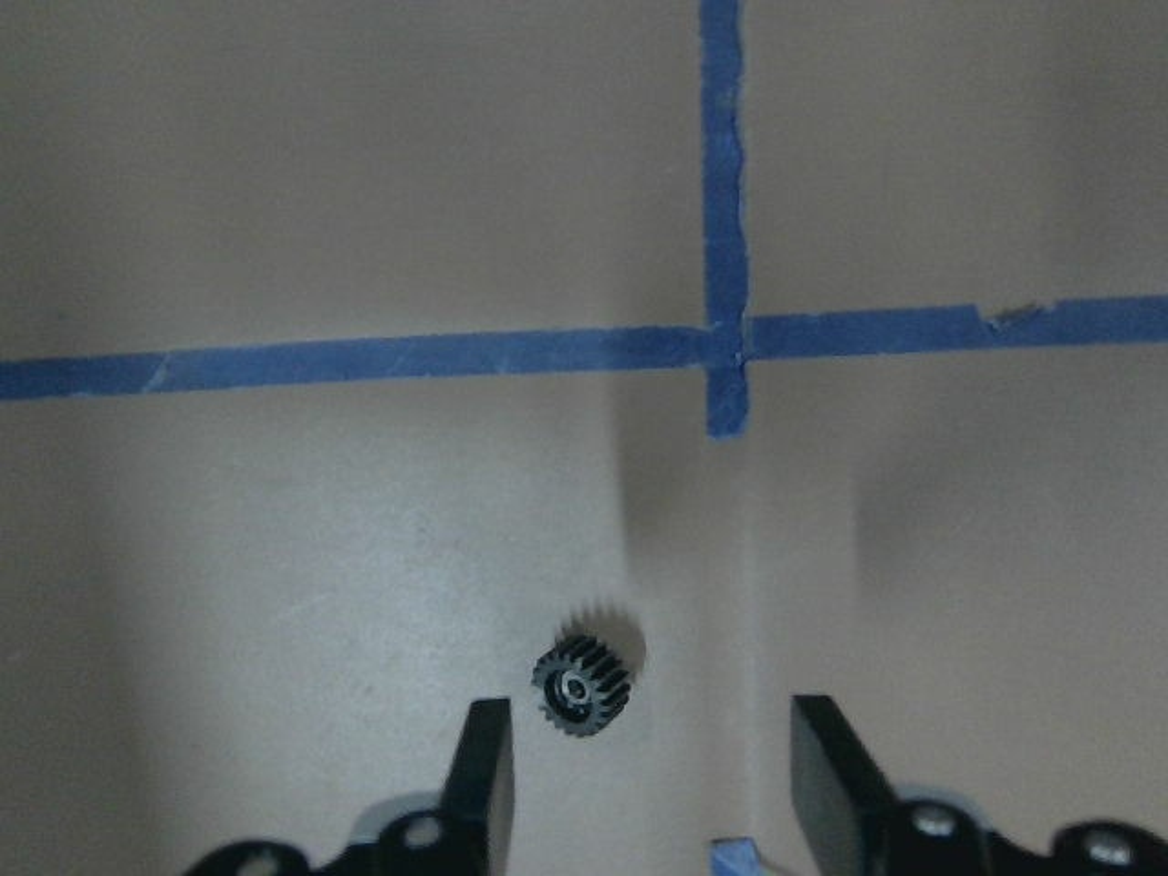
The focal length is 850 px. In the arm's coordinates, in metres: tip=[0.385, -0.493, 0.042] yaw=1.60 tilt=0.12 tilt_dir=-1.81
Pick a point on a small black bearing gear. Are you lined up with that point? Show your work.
Small black bearing gear: at (586, 688)
Where the gripper would land: (659, 658)
Offset right in the image ≈ -0.017 m
Offset up in the image ≈ -0.006 m
Image right, in the arm's axes = (cos(yaw), sin(yaw)) = (cos(1.60), sin(1.60)) = (-0.029, 1.000)
Image up, in the arm's axes = (-sin(yaw), cos(yaw)) = (-1.000, -0.029)
Move = offset right × image right + offset up × image up = -0.017 × (-0.029, 1.000) + (-0.006) × (-1.000, -0.029) = (0.006, -0.017) m
Target = tip + move = (0.385, -0.493) + (0.006, -0.017) = (0.391, -0.510) m
Length of the move = √(0.006² + (-0.017)²) = 0.018 m
Lined up (within 0.02 m)? 0.018 < 0.02, so yes
